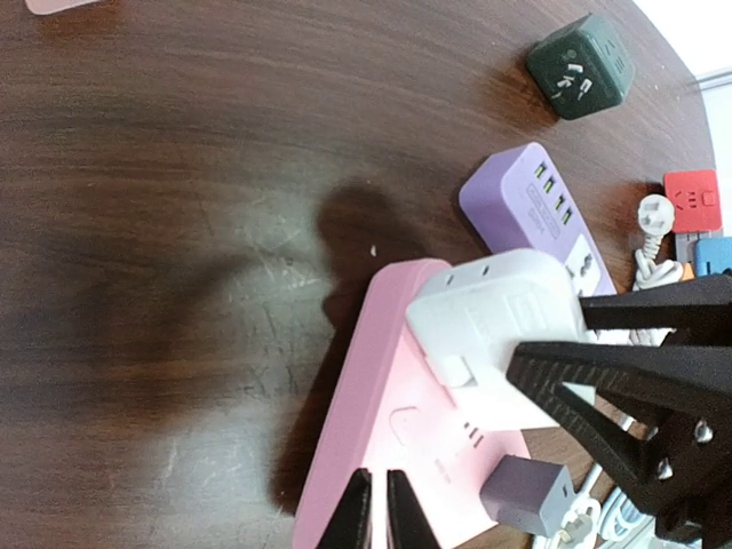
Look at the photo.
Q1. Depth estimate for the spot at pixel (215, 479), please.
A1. 5.4 in.

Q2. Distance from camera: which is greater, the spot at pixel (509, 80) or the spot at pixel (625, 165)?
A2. The spot at pixel (625, 165).

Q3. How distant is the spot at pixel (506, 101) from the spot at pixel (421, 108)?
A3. 2.8 in.

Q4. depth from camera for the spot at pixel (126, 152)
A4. 4.8 in.

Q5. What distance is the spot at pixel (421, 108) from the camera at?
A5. 7.2 in.

